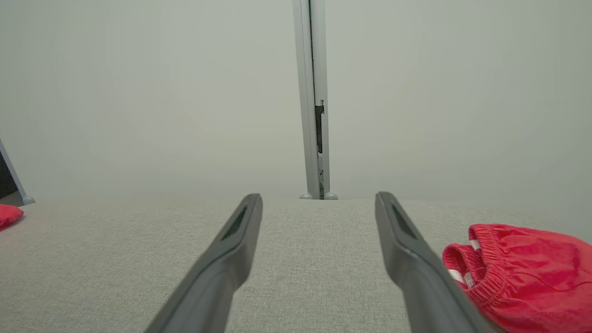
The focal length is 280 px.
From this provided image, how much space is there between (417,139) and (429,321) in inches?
27.75

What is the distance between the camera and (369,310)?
0.870 feet

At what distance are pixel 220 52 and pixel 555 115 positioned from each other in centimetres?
82.4

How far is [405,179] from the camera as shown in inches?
29.37

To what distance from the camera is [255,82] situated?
0.710m

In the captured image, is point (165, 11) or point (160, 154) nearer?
point (165, 11)

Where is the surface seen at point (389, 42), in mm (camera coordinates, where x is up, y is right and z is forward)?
(287, 217, 628)

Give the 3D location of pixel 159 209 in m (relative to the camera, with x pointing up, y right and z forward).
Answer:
(-0.076, -0.237, 0.509)

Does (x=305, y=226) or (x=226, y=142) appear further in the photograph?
(x=226, y=142)

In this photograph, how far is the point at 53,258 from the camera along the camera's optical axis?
0.388 meters

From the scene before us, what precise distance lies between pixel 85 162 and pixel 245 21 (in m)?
0.650

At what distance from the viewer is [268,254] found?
0.354 metres

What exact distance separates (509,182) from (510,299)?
0.625 meters

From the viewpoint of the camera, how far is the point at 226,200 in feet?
1.738

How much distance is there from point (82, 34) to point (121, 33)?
0.369ft

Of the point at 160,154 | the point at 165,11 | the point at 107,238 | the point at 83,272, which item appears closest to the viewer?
the point at 83,272

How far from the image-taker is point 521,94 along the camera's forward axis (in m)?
0.610

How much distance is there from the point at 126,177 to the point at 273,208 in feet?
2.041

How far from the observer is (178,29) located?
2.266 feet

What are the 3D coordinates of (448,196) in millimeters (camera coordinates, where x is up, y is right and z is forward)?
(-82, 415, 741)

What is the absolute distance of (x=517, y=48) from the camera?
0.577 m

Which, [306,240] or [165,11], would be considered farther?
[165,11]

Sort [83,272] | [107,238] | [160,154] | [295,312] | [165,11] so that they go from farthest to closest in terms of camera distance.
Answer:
[160,154] > [165,11] > [107,238] > [83,272] > [295,312]
